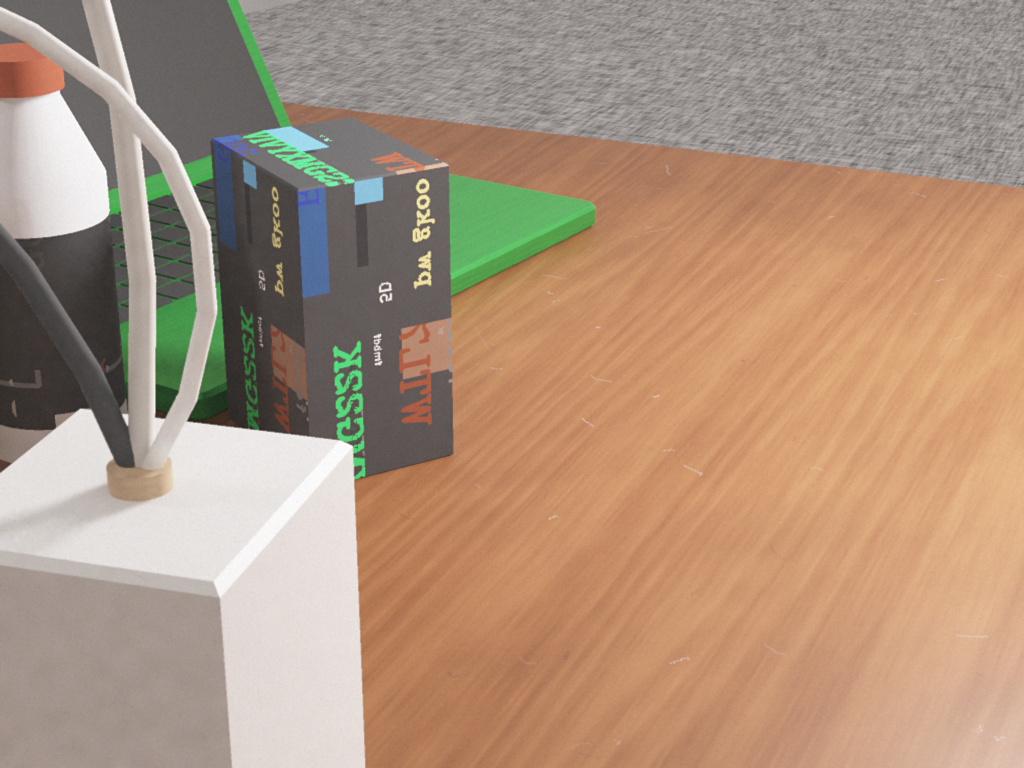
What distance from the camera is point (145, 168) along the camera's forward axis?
987 millimetres

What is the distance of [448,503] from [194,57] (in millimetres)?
436

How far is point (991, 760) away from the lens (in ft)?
1.758

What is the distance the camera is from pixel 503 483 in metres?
0.701

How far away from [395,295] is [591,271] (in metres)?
0.244

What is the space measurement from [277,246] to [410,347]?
62mm

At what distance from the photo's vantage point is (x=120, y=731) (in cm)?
36.5

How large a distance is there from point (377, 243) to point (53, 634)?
1.081 feet

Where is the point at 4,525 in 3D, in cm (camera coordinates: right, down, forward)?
(-9.9, 2.7, 36.9)

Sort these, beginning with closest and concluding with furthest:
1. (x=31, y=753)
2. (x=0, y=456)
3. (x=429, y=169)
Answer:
(x=31, y=753) < (x=429, y=169) < (x=0, y=456)

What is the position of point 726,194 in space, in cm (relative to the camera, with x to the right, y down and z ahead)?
(11.6, -10.3, 102.8)

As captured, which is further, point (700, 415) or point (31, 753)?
point (700, 415)

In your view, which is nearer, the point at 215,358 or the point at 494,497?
the point at 494,497

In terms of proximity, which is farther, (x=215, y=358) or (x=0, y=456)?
(x=215, y=358)

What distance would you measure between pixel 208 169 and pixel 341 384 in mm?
369

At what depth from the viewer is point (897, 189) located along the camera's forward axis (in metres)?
1.035

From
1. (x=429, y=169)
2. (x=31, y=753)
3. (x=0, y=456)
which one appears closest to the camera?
(x=31, y=753)

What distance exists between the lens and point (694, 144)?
3.337 m

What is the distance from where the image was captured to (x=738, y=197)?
1.023 m

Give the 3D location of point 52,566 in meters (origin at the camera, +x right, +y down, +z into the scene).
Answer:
(-0.086, 0.034, 0.356)

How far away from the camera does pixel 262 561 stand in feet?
1.196

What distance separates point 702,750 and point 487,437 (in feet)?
0.734

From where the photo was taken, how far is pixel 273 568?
370mm
